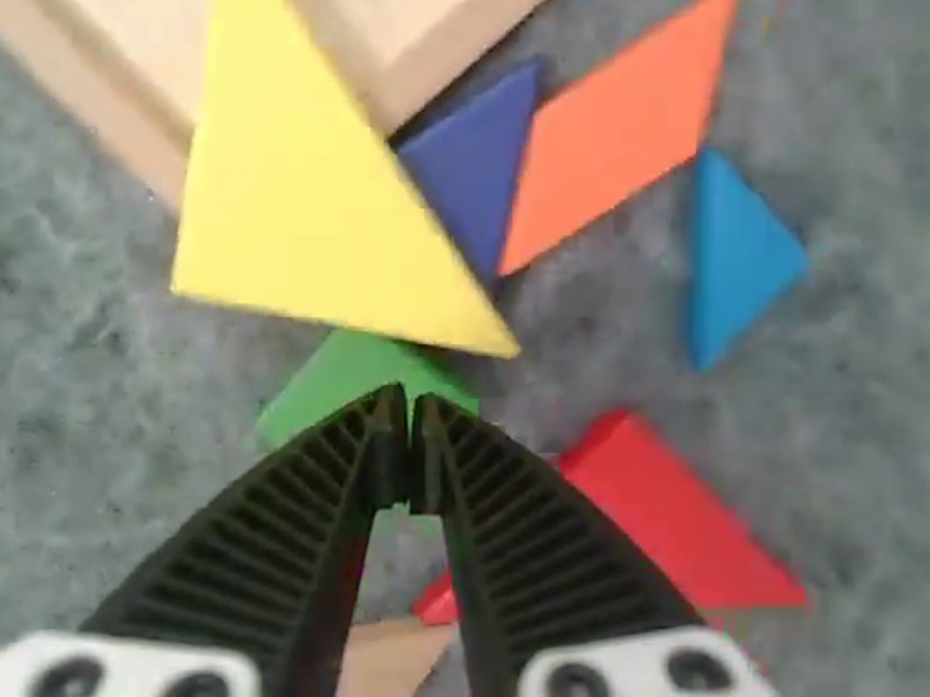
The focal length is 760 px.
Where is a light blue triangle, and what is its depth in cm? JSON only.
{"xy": [732, 255], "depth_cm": 16.4}
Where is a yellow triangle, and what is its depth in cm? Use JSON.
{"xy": [308, 206], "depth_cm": 14.0}
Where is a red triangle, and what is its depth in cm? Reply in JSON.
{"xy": [657, 518], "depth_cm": 17.7}
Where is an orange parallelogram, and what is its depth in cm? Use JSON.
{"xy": [621, 122], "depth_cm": 15.5}
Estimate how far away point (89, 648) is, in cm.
7.1
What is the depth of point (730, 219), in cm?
16.2
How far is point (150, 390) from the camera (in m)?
0.167
